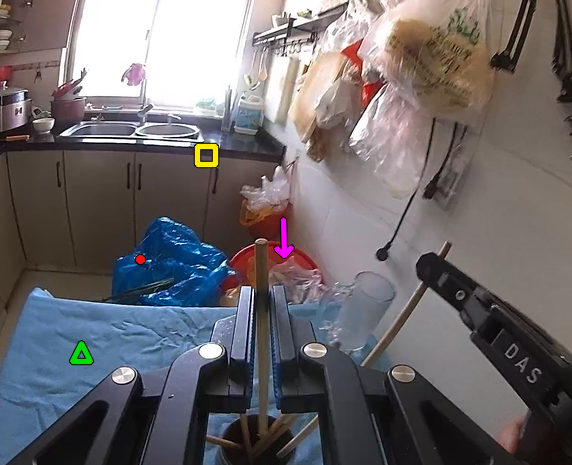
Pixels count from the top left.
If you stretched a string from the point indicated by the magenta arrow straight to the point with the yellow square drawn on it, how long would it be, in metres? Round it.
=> ~0.62 m.
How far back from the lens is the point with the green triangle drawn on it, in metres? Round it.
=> ~0.34 m.
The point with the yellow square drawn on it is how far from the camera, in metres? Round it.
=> ~1.24 m.
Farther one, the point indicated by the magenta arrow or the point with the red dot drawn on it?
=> The point indicated by the magenta arrow.
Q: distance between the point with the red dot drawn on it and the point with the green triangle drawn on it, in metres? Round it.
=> ~0.44 m.
